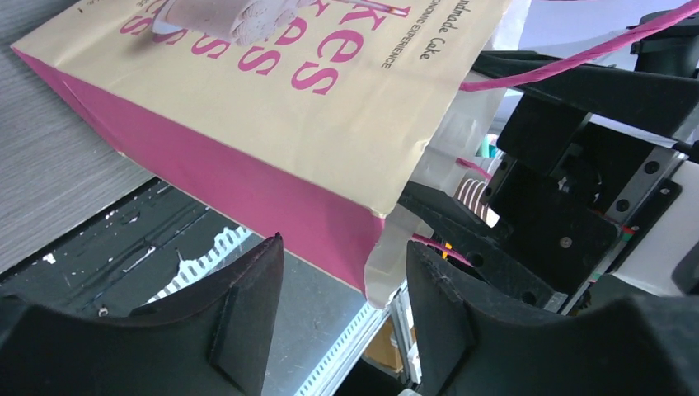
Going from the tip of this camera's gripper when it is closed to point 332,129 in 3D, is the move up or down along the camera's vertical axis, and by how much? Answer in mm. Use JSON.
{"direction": "up", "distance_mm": 50}

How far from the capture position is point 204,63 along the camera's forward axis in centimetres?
19.7

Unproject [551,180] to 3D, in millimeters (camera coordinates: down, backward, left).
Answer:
(-11, -198, -113)

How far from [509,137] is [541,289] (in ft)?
0.320

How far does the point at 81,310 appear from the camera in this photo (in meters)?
0.322

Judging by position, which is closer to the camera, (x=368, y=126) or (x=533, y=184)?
(x=368, y=126)

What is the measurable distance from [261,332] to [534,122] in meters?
0.190

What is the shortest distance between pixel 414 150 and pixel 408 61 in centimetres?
5.3

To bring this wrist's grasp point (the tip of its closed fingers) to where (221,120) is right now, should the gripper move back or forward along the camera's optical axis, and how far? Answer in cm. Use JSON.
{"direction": "forward", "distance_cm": 2.5}

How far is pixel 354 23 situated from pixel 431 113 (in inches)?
3.05

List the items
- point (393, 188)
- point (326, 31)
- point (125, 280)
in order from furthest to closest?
point (125, 280) → point (326, 31) → point (393, 188)

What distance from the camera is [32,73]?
0.855ft

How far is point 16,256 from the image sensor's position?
0.280m

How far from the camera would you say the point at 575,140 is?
0.635 feet

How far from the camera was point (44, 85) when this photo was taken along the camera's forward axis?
267 millimetres

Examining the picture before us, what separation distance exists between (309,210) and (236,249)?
30.5 centimetres

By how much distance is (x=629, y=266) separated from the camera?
0.163 meters

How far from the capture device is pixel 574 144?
0.629 feet

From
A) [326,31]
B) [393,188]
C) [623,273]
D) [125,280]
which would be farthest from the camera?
[125,280]

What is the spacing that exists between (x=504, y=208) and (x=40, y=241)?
1.180ft

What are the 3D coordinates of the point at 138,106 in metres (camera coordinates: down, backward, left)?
(-0.051, -0.191, 0.114)

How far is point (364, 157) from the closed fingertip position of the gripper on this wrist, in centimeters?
3.7

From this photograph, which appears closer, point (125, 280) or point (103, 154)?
point (103, 154)

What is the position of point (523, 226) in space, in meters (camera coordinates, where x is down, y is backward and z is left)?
(0.015, -0.204, -0.100)

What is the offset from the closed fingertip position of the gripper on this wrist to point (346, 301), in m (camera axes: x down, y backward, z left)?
(0.176, -0.532, 0.003)

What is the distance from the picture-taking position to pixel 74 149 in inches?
11.47

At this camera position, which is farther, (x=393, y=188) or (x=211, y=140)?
(x=211, y=140)
